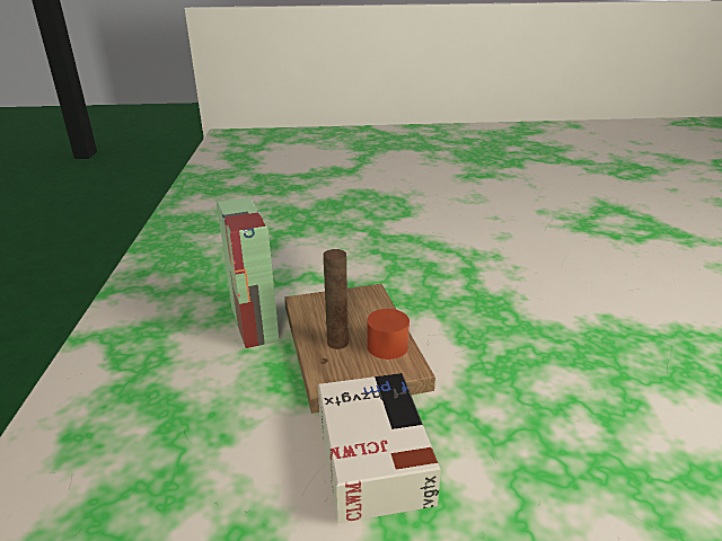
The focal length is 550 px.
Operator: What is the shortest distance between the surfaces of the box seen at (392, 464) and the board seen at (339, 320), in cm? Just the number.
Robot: 0.6
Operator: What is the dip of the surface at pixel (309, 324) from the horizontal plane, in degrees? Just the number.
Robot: 0
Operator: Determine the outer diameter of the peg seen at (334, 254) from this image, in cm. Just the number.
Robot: 1.3
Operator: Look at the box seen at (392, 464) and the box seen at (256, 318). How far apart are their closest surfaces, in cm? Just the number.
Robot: 7.8
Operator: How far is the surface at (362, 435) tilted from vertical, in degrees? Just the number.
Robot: 90
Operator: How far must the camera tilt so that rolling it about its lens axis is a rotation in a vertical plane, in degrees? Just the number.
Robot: 29
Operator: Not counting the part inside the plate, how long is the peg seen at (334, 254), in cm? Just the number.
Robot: 6.2
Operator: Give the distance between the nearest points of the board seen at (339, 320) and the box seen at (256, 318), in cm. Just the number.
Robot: 0.9
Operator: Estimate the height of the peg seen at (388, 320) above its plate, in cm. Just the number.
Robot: 2.0
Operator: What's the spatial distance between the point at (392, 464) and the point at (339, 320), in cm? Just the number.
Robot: 10.7
